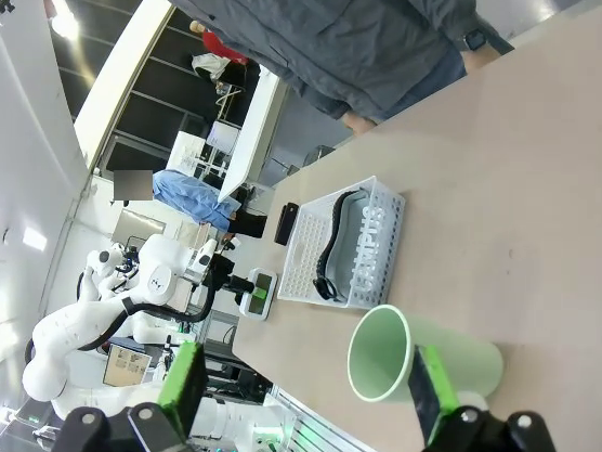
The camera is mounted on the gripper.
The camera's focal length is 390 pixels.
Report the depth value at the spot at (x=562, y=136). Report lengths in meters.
0.39
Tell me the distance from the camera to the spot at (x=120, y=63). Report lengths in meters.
5.03
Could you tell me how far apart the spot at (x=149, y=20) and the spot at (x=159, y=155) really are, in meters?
2.12
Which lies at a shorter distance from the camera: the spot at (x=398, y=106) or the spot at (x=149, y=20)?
spot at (x=398, y=106)
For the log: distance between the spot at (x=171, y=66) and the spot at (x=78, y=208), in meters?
2.60
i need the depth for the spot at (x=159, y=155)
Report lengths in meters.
5.49
